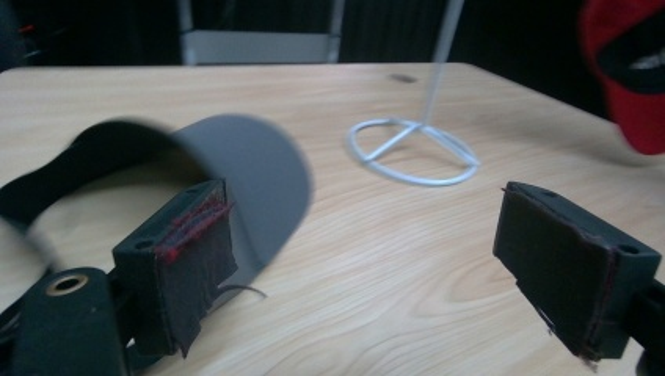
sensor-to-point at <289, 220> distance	24.2 cm
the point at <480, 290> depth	22.0 cm
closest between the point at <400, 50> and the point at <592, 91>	The point at <592, 91>
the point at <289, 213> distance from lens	24.5 cm
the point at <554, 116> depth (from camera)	53.6 cm
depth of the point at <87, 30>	150.3 cm
